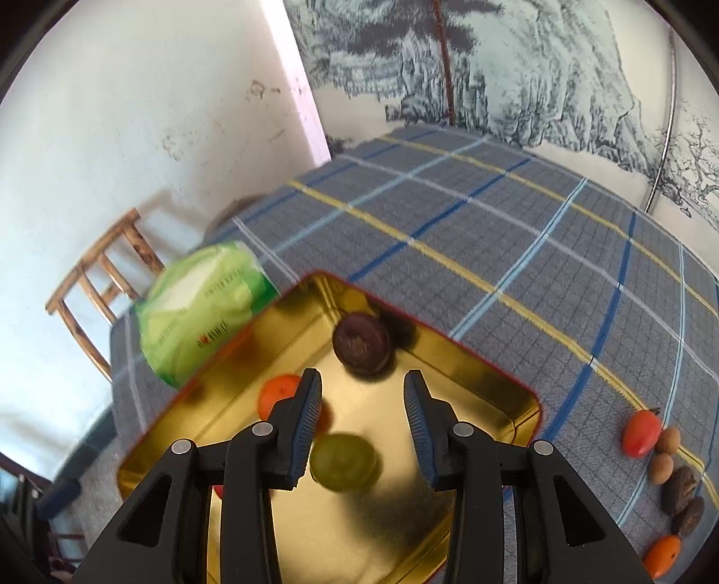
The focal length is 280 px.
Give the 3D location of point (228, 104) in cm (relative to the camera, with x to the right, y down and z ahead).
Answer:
(-41.3, -61.9, 62.9)

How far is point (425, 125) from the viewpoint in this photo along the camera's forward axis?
50.6 cm

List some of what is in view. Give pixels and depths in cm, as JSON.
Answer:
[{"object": "green fruit", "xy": [344, 460], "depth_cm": 13.0}, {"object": "dark fruit", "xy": [362, 343], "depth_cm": 17.3}]

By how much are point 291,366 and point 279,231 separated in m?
0.188

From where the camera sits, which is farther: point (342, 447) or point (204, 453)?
point (342, 447)

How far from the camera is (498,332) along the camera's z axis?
18.9 cm

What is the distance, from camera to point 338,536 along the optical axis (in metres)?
0.122

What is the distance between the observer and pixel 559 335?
0.572ft

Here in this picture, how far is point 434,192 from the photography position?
1.042ft

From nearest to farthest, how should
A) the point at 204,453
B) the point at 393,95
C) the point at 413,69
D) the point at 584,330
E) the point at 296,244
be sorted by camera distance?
the point at 204,453
the point at 584,330
the point at 296,244
the point at 413,69
the point at 393,95

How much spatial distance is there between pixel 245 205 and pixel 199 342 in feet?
2.687

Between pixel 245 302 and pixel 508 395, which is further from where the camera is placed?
pixel 245 302

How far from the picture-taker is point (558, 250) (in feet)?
0.744

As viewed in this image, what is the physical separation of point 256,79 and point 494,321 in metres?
0.964

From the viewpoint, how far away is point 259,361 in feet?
0.626

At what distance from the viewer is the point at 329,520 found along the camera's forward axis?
0.423 feet

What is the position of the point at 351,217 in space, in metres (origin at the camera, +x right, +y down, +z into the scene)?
(-0.011, -0.098, 0.312)

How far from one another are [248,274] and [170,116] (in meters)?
0.765
